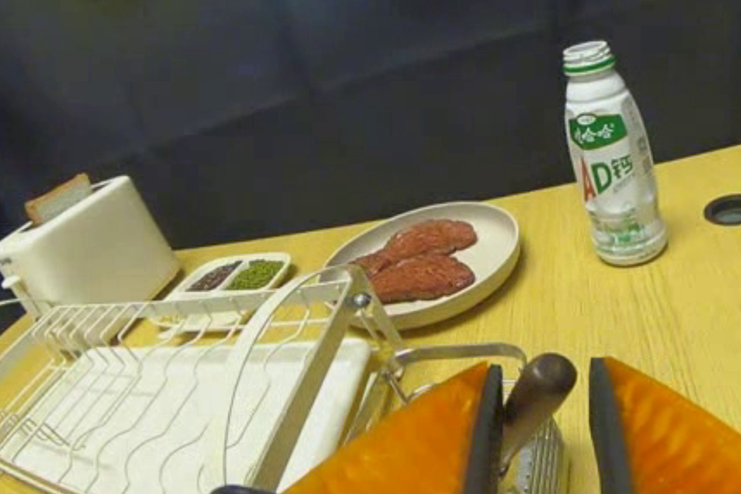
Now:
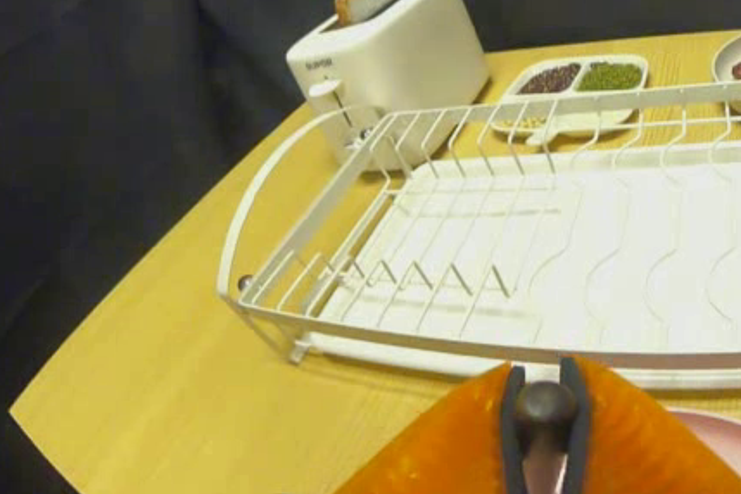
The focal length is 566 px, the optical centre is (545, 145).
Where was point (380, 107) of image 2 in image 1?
[51, 301]
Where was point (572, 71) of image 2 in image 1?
[233, 268]
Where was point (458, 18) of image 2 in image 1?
[137, 219]
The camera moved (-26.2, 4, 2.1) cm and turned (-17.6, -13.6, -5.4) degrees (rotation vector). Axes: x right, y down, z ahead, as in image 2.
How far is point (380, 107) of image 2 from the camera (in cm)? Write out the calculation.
In image 1: (51, 301)
Lens distortion: too large to triangulate
Depth ~ 53.0 cm
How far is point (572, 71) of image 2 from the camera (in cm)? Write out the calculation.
In image 1: (233, 268)
Lens distortion: too large to triangulate
Depth ~ 65.3 cm
